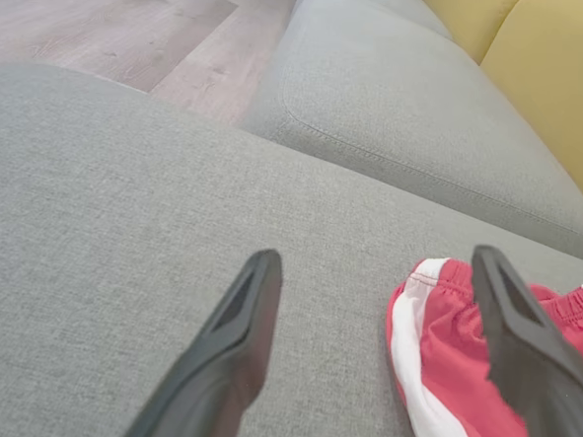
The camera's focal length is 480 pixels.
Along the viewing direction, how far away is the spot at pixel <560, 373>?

6.7 cm

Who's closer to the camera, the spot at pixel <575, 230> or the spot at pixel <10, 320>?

the spot at pixel <10, 320>

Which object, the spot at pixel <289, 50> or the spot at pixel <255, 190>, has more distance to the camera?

the spot at pixel <289, 50>

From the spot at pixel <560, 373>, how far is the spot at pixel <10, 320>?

21.3 cm

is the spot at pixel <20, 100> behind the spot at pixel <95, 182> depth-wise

yes

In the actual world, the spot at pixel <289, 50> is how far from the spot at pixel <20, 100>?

54.6 cm

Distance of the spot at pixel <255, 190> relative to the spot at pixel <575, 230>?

51.9 cm

